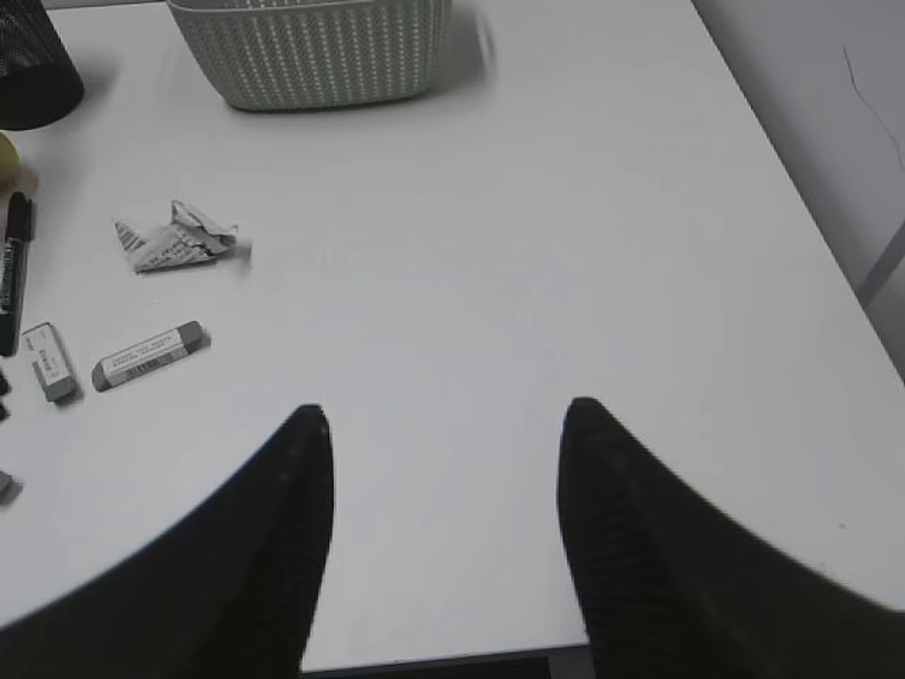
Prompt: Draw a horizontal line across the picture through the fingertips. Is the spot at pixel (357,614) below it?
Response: Yes

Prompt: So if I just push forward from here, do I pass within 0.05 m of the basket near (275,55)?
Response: No

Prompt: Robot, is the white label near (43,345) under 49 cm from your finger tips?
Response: Yes

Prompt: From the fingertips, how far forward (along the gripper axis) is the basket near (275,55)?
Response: 42.4 cm

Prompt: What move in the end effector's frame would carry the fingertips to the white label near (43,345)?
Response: Left by 22.4 cm, down by 10.7 cm, forward by 25.8 cm

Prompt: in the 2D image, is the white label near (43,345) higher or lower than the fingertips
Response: Higher

